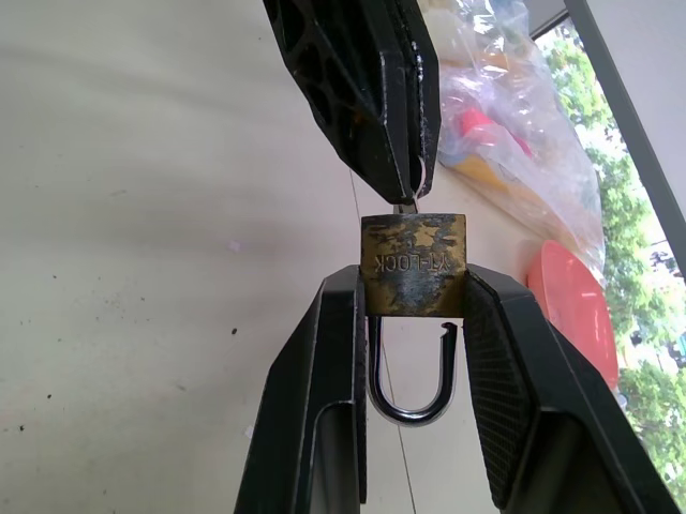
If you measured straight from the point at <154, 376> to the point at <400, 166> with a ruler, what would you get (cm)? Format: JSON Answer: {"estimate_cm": 14.1}
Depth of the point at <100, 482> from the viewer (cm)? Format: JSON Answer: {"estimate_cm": 15.1}
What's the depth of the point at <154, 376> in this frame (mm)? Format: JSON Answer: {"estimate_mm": 179}
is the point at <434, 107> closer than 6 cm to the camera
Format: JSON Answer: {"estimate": false}
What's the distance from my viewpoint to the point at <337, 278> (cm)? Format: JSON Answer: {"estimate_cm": 9.2}
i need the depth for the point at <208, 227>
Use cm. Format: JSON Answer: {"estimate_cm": 22.6}
